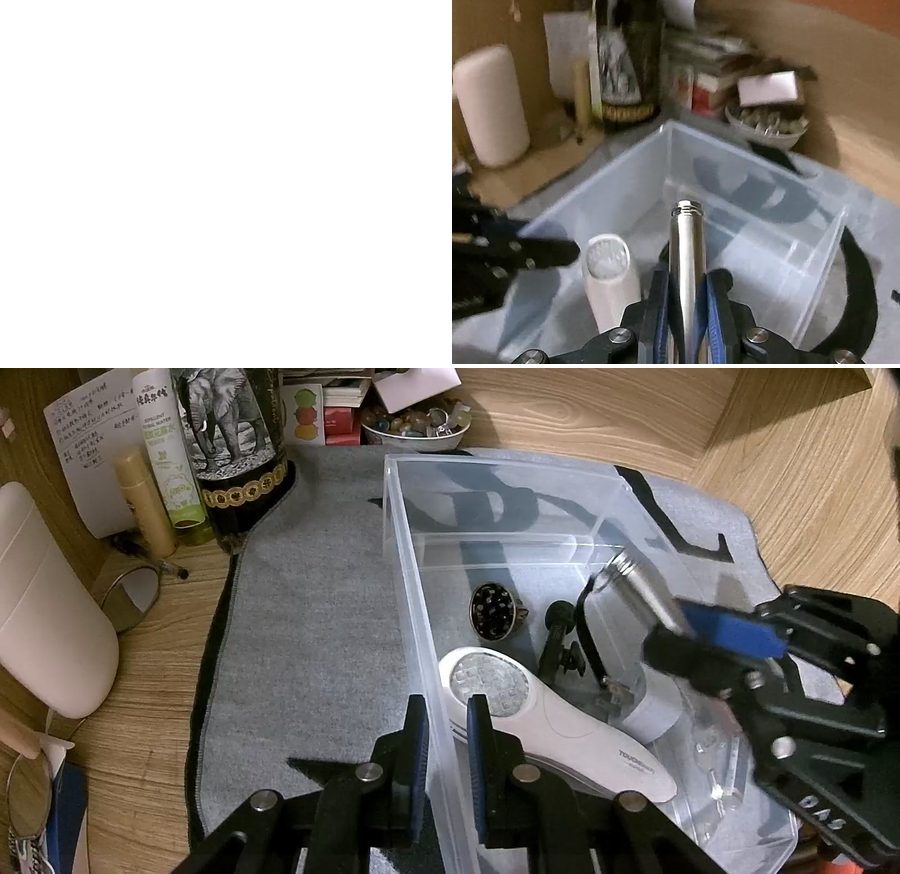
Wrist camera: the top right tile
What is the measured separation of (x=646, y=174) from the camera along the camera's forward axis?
0.239 metres

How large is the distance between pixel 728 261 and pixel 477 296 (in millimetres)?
187

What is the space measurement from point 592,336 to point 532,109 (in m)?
0.374

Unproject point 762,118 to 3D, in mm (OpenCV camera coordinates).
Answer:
(102, -78, 324)

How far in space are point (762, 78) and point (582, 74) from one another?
9.20 inches

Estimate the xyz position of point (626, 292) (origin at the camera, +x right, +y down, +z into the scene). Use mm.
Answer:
(-31, 68, 165)

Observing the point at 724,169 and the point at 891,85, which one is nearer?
the point at 724,169

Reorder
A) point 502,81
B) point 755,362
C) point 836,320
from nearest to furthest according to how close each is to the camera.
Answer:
point 755,362, point 836,320, point 502,81

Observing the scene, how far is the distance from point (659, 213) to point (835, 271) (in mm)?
172

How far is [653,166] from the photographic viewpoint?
0.243 m

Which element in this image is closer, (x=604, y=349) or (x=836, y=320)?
(x=604, y=349)

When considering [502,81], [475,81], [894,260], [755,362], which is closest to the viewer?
[755,362]

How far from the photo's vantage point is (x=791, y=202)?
8.10 inches

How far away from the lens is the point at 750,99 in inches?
12.96

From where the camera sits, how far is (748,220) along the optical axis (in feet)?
0.807

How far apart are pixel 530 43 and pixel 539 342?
0.390 m

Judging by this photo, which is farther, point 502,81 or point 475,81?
point 502,81

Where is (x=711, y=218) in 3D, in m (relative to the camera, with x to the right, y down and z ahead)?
(0.033, 0.033, 0.260)

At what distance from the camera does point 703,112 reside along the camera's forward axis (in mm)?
350

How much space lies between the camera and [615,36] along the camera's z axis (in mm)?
259

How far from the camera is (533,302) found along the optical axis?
18.5cm

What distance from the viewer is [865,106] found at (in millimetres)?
305

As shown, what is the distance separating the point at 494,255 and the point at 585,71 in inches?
12.28
